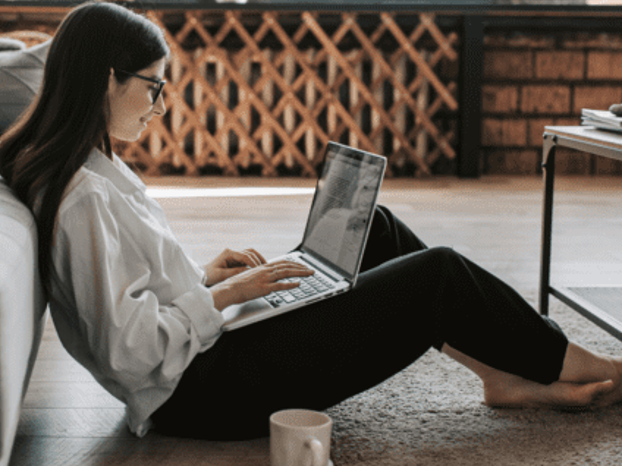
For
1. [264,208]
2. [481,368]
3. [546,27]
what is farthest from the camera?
[546,27]

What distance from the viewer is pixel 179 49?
13.2 ft

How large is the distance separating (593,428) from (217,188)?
8.51 ft

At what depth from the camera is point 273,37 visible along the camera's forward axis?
4088 mm

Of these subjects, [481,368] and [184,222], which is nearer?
[481,368]

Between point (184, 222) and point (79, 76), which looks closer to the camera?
point (79, 76)

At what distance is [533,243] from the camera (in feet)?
8.38

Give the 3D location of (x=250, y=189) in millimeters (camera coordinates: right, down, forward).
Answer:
(-236, -167, 3668)

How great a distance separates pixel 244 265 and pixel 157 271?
296mm

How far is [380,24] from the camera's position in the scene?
3.99m

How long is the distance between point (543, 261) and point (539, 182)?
2353mm

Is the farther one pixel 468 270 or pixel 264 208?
pixel 264 208

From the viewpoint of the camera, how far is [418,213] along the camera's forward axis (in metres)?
3.11

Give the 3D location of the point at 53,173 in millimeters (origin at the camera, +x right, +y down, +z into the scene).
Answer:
(-276, -64, 1012)

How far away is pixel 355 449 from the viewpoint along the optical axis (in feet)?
3.87

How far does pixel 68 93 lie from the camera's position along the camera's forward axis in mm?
1037

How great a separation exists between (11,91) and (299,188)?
2.05m

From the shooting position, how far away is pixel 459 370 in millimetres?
1503

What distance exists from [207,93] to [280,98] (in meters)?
0.33

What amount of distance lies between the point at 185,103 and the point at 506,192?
4.74 ft

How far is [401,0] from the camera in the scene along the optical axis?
4238 millimetres

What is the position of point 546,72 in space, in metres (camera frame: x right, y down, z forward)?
(1.03, -0.70, 4.18)

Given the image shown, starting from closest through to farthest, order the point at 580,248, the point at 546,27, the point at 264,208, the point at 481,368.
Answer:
the point at 481,368 → the point at 580,248 → the point at 264,208 → the point at 546,27
